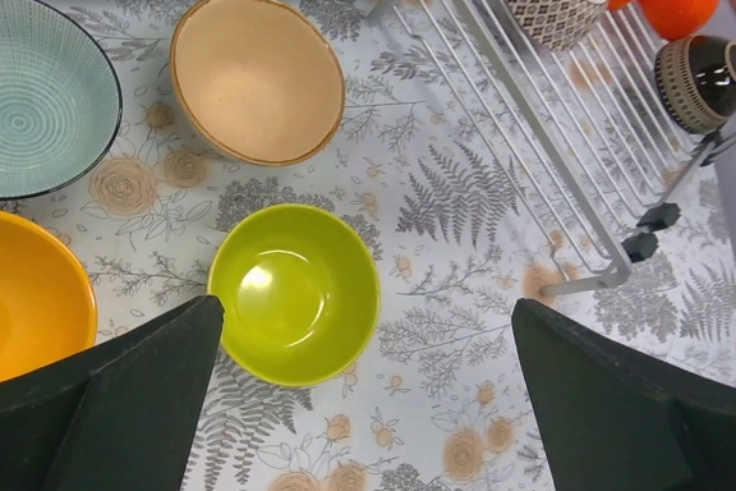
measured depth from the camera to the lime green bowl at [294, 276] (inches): 13.9
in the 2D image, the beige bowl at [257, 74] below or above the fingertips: above
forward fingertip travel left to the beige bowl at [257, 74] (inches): 9.6
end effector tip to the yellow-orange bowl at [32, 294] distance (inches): 8.2
